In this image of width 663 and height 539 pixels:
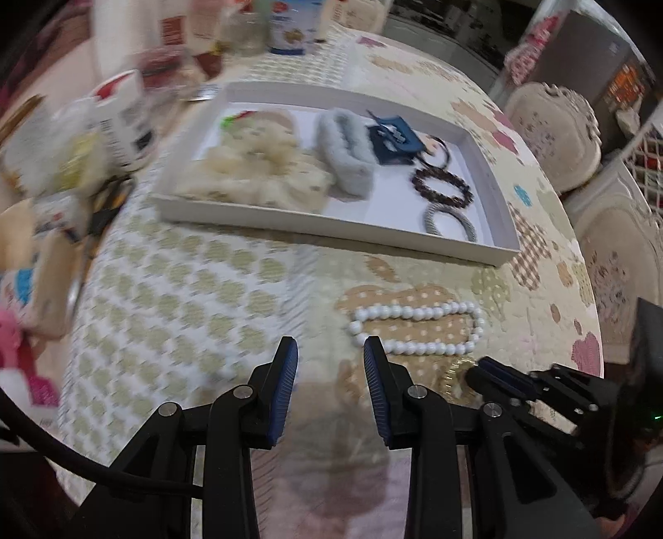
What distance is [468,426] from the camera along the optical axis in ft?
0.209

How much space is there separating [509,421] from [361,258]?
6.31 inches

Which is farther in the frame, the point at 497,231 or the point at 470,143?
the point at 470,143

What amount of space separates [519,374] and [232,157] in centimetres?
27.6

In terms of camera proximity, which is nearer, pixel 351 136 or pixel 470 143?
pixel 351 136

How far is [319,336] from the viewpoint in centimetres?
17.2

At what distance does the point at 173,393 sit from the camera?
13.5 cm

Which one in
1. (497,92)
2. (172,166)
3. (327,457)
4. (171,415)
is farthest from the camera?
(497,92)

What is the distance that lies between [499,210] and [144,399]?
373 mm

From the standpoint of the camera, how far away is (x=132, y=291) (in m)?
0.152

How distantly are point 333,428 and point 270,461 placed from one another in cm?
4.9

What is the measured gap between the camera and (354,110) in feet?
0.915

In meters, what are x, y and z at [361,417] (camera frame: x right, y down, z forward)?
(0.020, 0.094, 0.154)

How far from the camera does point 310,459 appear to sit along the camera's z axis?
136mm

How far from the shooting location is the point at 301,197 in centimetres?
17.6

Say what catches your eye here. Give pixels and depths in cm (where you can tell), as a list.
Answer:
- gold coil [454,373]: 17.5 cm
- necklace [414,328]

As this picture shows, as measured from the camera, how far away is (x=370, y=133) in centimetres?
25.2

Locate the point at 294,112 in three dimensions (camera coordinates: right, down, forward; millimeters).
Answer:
(-46, -206, 264)
